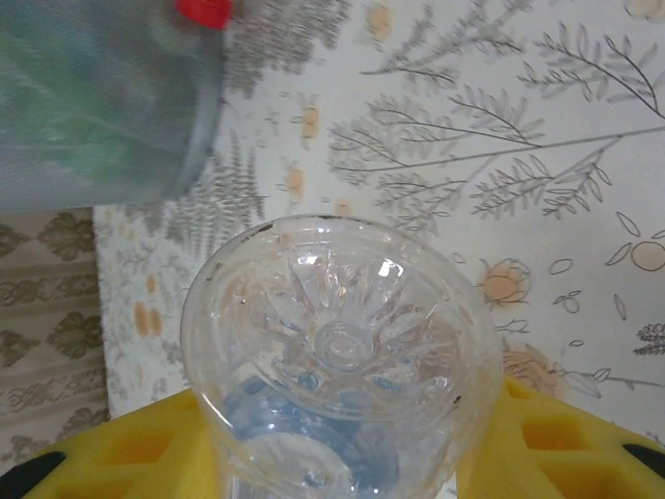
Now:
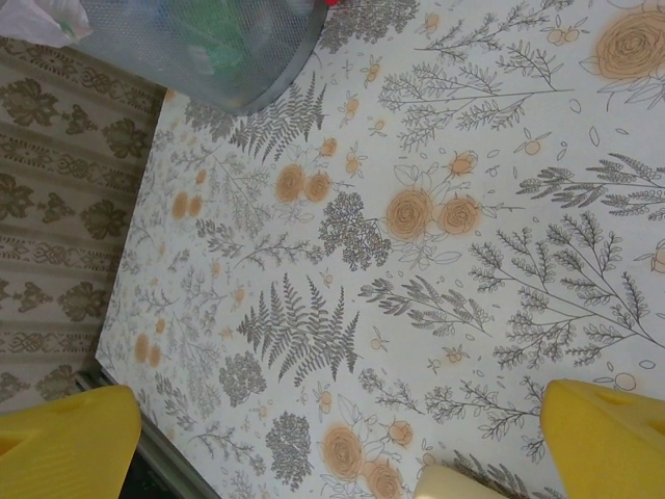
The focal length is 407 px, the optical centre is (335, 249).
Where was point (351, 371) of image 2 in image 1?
out of view
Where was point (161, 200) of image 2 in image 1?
[123, 310]
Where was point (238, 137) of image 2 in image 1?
[173, 231]
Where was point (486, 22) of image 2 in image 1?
[478, 1]
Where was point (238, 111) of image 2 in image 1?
[162, 198]
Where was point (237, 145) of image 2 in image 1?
[174, 241]
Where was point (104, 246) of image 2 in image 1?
[88, 363]
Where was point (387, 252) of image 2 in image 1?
hidden
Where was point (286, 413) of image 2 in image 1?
out of view
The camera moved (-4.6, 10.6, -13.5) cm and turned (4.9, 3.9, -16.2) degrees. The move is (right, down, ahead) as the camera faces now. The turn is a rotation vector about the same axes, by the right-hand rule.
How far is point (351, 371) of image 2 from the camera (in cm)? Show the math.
In image 1: out of view, so can't triangulate
Depth by eye ≈ 32.5 cm
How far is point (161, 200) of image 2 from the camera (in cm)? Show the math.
In image 1: (123, 310)
Lens distortion: small
Corrected for the turn = (123, 310) rotated by (-4.9, -3.9, 16.2) degrees = (70, 280)
Parallax in x = 70 − 161 = -91 px
Pixels from centre = 70 − 335 = -265 px
Depth = (focal length × move right − pixels from centre × move ahead) ÷ parallax = (407 × (-4.6) − (-265) × (-13.5)) ÷ (-91) = (-1872.2 − 3577.5) ÷ (-91) = -5449.7 ÷ (-91) = 59.9 cm
